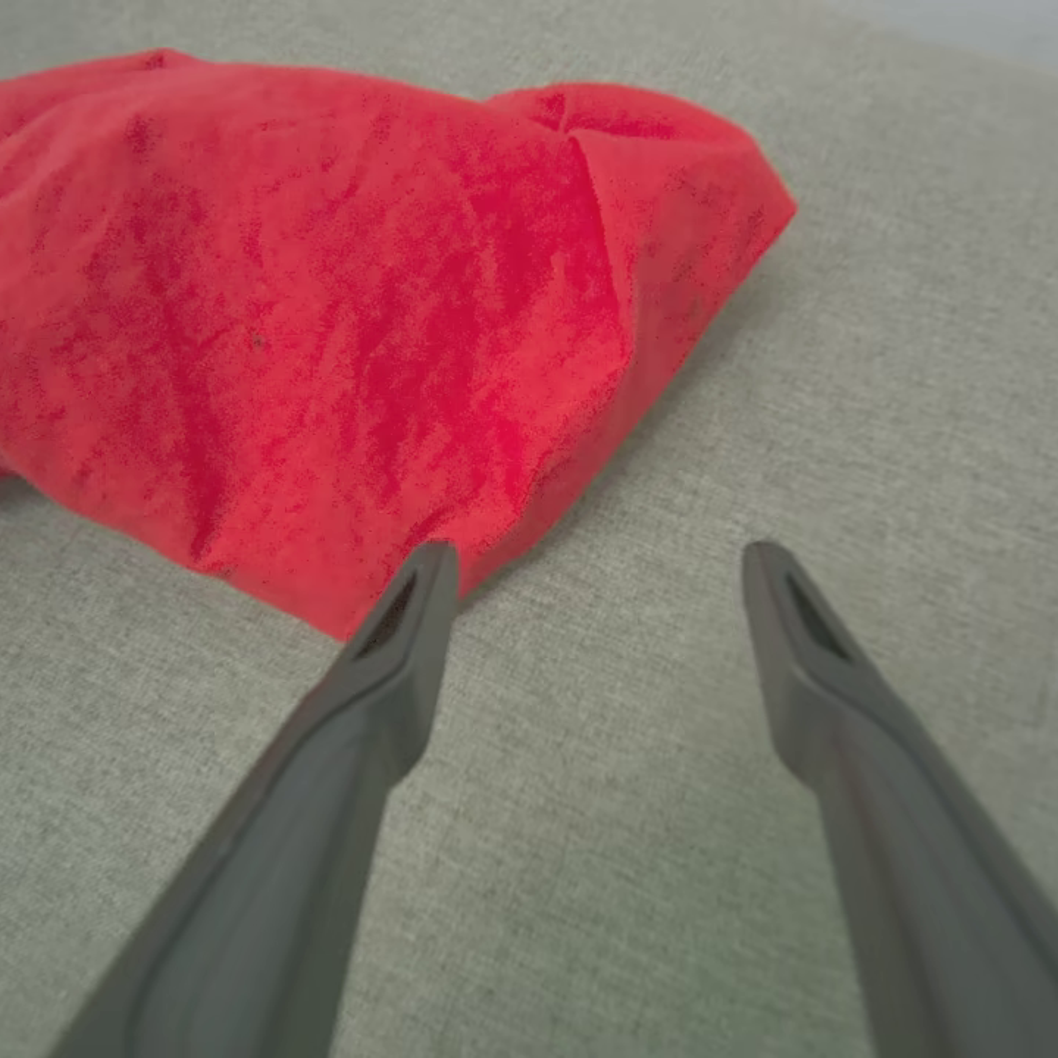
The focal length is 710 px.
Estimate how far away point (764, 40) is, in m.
0.25
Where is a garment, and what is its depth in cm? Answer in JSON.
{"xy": [300, 306], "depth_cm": 14.1}
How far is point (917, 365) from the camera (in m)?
0.19
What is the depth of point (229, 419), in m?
0.14
